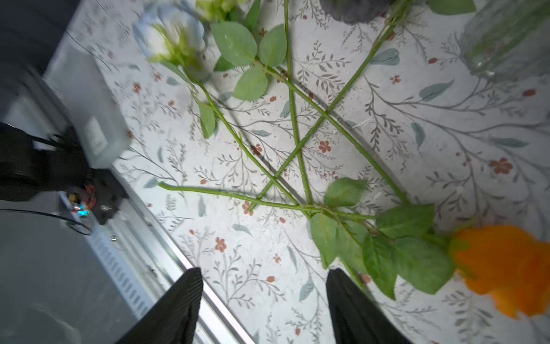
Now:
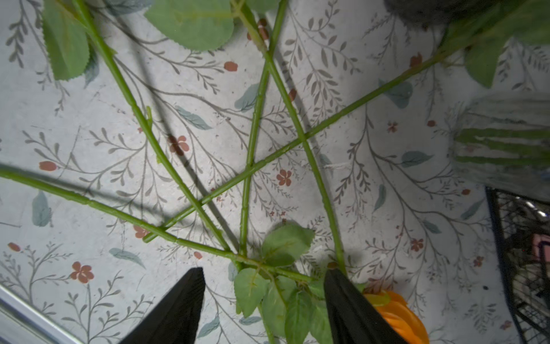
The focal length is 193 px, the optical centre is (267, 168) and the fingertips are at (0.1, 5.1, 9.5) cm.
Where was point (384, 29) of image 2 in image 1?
[354, 34]
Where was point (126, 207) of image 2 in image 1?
[237, 194]
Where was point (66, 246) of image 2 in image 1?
[212, 227]
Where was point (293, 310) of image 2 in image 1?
[370, 250]
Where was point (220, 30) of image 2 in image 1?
[262, 84]
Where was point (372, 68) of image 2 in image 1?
[357, 56]
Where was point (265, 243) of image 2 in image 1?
[326, 197]
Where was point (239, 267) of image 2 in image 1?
[310, 217]
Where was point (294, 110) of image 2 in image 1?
[314, 103]
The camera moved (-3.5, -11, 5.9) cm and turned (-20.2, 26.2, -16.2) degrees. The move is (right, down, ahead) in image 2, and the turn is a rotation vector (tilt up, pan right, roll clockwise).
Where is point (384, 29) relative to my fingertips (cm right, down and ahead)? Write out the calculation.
Same point in image 1: (354, 34)
Lens distortion: small, but non-square pixels can throw off triangulation
Estimated depth ≈ 14.8 cm
Right of the camera ≈ 9.1 cm
Down from the camera ≈ -9.9 cm
From the fingertips = (right, down, depth) - fingertips = (9.1, -9.9, 14.8) - (0.1, 5.1, 9.5) = (9.0, -15.0, 5.3) cm
Would closing now pinch that exact spot? no
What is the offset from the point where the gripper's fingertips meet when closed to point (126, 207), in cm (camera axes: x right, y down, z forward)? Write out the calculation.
Same point in image 1: (237, 194)
Lens distortion: small
Without the rotation = (237, 194) rotated by (20.2, -26.2, 16.2) degrees = (133, 96)
Shift in y = 96 - 207 = -111 px
Pixels from centre = 96 - 168 = -72 px
Depth = (focal length × move down - pixels from centre × move ahead) / shift = (193 × (-11) - (-72) × 5.9) / (-111) = (-2123 - (-424.8)) / (-111) = -1698.2 / (-111) = 15.3 cm
Right of the camera ≈ -11.2 cm
Down from the camera ≈ 2.9 cm
From the fingertips = (right, down, depth) - fingertips = (-11.2, 2.9, 15.3) - (0.1, 5.1, 9.5) = (-11.3, -2.2, 5.8) cm
Would closing now pinch that exact spot? no
